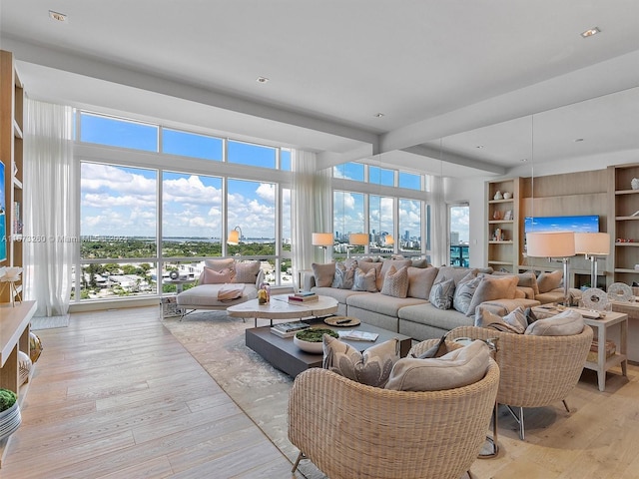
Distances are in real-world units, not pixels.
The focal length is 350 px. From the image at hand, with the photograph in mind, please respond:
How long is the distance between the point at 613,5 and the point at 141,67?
4487mm

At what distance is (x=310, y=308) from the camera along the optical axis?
389 centimetres

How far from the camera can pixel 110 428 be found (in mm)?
2229

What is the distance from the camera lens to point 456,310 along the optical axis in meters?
3.77

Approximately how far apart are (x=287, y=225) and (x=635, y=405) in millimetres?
6133

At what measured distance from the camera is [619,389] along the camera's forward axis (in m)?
2.79

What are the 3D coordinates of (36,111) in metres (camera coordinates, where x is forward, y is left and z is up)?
(5.01, 4.02, 1.82)

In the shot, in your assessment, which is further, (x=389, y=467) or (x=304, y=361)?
(x=304, y=361)

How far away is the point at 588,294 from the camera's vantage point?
3195mm

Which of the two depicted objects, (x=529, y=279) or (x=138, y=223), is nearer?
(x=529, y=279)

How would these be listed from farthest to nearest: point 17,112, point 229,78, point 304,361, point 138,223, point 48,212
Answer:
point 138,223
point 48,212
point 229,78
point 17,112
point 304,361

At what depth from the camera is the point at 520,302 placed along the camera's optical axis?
3492 millimetres

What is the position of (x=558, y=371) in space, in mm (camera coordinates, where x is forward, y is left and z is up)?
(2115, -1433, -793)

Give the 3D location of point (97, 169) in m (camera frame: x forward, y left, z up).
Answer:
(5.76, 3.63, 1.15)

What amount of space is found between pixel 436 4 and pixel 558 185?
100 inches

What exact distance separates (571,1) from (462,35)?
82 centimetres

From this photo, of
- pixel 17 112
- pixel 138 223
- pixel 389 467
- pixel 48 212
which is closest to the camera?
pixel 389 467

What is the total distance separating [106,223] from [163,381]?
3.95 m

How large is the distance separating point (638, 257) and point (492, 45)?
2.54 m

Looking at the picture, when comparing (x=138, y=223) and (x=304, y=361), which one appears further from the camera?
(x=138, y=223)

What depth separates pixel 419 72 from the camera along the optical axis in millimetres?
3984

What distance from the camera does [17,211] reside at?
3365mm

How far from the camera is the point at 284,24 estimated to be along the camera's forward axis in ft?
10.3
